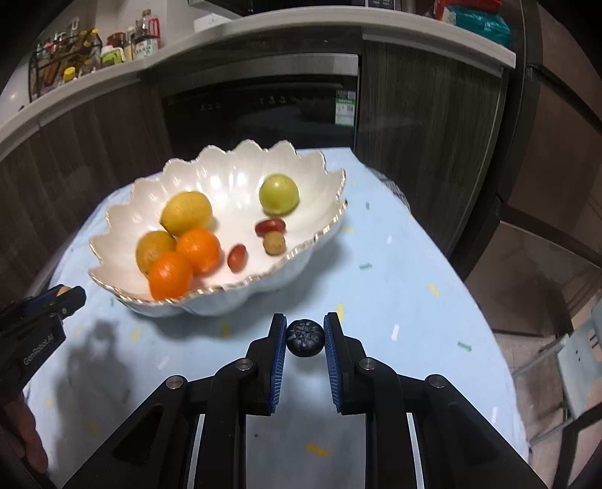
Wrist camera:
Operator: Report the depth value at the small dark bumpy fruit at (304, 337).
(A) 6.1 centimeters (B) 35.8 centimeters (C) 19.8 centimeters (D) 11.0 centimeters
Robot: D
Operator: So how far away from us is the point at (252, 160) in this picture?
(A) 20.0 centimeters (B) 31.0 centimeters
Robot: B
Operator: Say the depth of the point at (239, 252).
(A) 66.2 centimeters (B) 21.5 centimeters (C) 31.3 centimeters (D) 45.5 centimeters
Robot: B
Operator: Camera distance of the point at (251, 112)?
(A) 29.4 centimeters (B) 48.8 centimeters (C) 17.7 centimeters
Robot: B
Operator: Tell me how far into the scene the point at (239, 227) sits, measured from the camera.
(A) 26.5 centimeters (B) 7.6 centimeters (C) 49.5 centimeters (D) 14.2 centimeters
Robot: A
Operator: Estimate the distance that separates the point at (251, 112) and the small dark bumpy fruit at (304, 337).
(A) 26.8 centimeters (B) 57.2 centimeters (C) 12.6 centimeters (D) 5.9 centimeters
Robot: B
